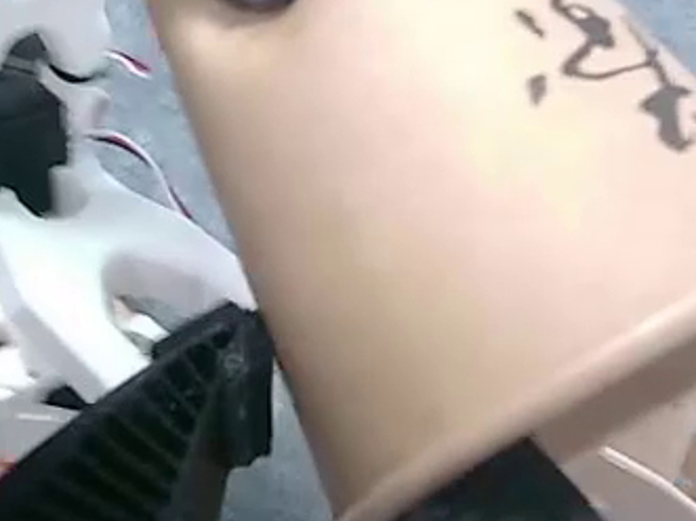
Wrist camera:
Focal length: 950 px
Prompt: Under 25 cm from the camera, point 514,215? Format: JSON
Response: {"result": true}

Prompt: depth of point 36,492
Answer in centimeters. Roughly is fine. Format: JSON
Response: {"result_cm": 10}

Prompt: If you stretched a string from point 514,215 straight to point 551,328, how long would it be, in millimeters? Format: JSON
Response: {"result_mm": 15}

